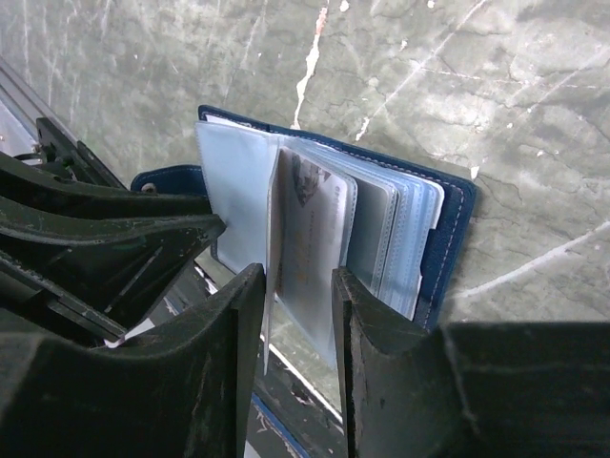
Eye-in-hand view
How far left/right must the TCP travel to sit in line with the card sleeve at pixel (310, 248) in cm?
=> Right by 0.2 centimetres
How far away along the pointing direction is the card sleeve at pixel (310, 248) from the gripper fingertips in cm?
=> 2.0 centimetres
